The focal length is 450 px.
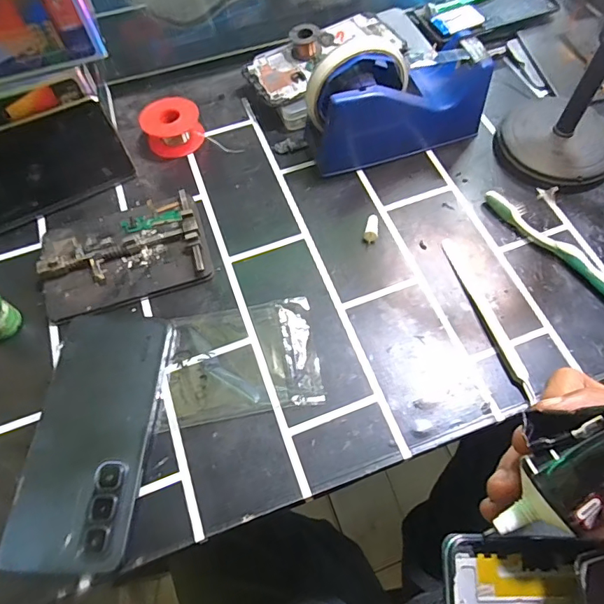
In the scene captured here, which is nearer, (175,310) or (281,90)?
(175,310)

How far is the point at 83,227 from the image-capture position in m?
0.394

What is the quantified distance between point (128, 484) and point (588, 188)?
1.427 feet

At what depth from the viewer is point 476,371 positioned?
0.318 metres

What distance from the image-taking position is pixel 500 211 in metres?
0.377

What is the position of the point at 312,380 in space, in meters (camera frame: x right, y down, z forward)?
(0.008, 0.057, 0.324)

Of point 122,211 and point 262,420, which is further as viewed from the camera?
point 122,211

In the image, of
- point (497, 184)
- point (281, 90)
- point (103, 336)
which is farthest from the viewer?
point (281, 90)

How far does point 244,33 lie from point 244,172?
8.07 inches

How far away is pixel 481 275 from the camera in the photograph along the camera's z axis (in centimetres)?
35.4

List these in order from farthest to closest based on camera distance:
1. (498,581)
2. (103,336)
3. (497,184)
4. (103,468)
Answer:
(497,184) → (103,336) → (103,468) → (498,581)

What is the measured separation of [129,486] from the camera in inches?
11.48

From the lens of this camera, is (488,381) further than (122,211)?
No

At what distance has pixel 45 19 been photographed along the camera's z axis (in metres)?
0.326

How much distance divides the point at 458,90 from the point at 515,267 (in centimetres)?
15.9

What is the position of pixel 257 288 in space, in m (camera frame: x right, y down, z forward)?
(-0.036, -0.011, 0.365)

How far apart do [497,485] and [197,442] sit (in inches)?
8.14

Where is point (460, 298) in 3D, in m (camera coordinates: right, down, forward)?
(0.124, -0.003, 0.345)

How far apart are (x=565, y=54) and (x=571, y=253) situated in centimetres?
25.8

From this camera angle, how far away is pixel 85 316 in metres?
0.353

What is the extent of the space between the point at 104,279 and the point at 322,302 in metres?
0.174

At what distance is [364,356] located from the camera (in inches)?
13.04

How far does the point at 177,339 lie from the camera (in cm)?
34.1
